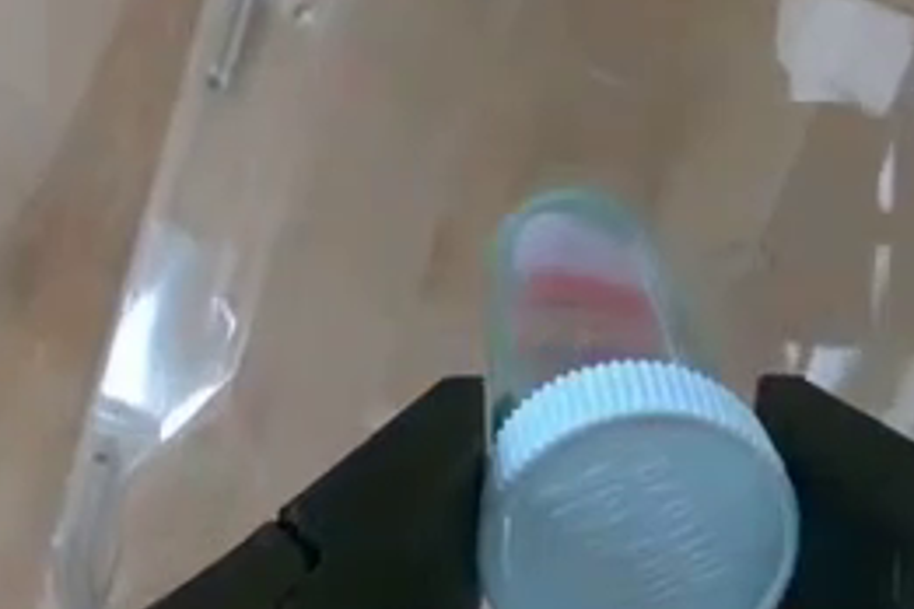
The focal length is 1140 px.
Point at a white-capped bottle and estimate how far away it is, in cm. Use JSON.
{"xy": [618, 495], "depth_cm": 8.7}
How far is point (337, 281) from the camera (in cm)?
17.4
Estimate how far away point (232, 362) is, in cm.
17.9
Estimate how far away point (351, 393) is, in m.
0.178
